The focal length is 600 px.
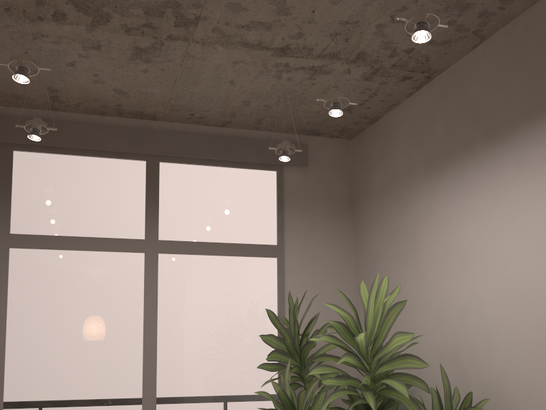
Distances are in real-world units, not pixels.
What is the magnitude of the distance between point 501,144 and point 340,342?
4.42 feet

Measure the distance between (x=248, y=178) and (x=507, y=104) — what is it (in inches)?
80.9

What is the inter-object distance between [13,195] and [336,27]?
2.45m

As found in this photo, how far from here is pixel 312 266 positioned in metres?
4.74

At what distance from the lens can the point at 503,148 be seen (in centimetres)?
326

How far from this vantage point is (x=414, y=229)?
4030 millimetres

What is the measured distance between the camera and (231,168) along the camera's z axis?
4704mm

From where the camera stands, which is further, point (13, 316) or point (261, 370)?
point (261, 370)

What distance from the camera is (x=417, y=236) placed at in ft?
13.1

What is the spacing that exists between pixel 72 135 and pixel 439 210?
101 inches

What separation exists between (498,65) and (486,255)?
102cm

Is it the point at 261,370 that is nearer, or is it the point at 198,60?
the point at 198,60

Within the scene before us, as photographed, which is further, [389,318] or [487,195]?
[487,195]

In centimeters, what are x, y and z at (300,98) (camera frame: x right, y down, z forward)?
(19, -72, 423)

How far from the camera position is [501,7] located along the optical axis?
10.4 ft

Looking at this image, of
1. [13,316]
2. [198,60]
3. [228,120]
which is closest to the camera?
[198,60]

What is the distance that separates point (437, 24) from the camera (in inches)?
97.7

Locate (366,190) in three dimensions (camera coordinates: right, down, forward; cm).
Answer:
(72, -11, 476)

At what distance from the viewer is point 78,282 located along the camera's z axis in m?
4.17

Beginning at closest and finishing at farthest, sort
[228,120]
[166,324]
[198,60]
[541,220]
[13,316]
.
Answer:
[541,220]
[198,60]
[13,316]
[166,324]
[228,120]

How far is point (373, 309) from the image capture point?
3.04 m

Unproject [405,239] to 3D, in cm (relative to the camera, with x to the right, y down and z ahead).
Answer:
(90, 24, 413)

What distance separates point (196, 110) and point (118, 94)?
0.57 m
